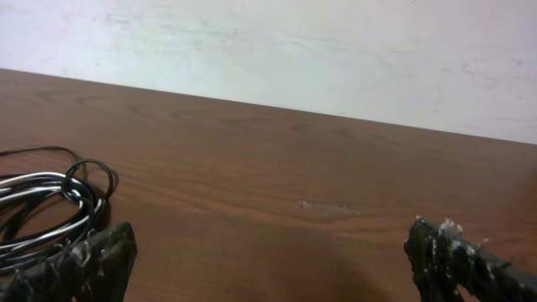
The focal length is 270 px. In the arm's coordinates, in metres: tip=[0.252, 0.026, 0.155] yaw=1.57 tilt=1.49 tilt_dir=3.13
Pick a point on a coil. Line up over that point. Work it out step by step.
Coil: at (50, 205)
Spot straight below the gripper: below the picture
Offset right in the picture ≈ -0.239 m
Offset up in the picture ≈ 0.172 m
Picture right, in the arm's axes = (cos(yaw), sin(yaw)) = (cos(1.57), sin(1.57)) = (0.001, 1.000)
Picture up, in the arm's axes = (-sin(yaw), cos(yaw)) = (-1.000, 0.001)
Move = offset right × picture right + offset up × picture up = -0.239 × (0.001, 1.000) + 0.172 × (-1.000, 0.001) = (-0.172, -0.239) m
Goal = tip + move = (0.252, 0.026) + (-0.172, -0.239) = (0.080, -0.213) m
Distance to move = √((-0.172)² + (-0.239)²) = 0.294 m
Lined up already (within 0.02 m)? 0.294 ≥ 0.02, so no
